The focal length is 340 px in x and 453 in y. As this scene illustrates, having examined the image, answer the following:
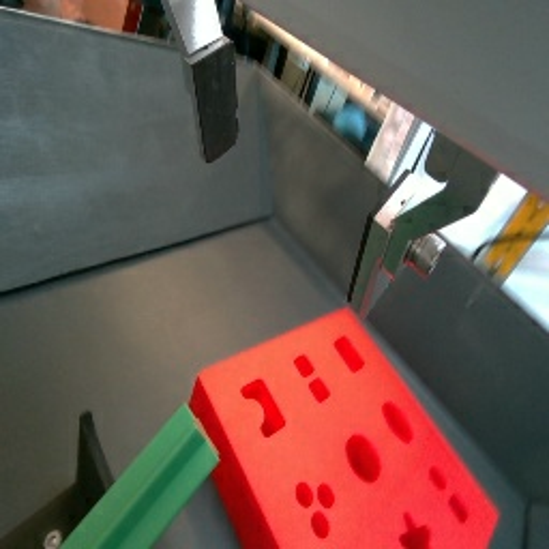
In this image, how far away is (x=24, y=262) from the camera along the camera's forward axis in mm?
330

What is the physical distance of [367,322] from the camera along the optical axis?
0.530 metres

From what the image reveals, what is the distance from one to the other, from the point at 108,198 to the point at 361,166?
367mm

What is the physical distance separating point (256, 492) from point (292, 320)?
0.232 metres

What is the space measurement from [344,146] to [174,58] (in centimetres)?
27.7

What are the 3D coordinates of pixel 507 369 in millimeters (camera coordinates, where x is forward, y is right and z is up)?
(439, 316, -95)

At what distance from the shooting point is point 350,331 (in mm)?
420

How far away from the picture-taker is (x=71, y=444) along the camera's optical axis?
26.9 centimetres

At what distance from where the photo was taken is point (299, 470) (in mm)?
279

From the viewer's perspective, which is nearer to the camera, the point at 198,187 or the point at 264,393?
the point at 264,393

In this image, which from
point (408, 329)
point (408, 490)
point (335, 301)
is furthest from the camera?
point (335, 301)

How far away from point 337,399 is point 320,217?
0.281m

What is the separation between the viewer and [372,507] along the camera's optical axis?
0.285 m

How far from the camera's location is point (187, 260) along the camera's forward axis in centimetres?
45.7

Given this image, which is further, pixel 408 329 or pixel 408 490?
pixel 408 329

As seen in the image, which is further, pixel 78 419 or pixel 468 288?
pixel 468 288

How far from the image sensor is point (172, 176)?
462mm

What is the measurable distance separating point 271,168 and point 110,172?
0.968ft

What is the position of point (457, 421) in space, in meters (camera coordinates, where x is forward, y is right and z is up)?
(0.472, 0.270, -0.157)

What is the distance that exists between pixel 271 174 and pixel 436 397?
0.385m

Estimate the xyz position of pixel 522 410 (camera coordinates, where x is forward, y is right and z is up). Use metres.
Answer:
(0.431, 0.330, -0.133)

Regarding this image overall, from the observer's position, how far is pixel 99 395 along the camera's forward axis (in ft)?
0.989

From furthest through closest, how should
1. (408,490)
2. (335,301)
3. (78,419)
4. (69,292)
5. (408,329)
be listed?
1. (335,301)
2. (408,329)
3. (69,292)
4. (408,490)
5. (78,419)
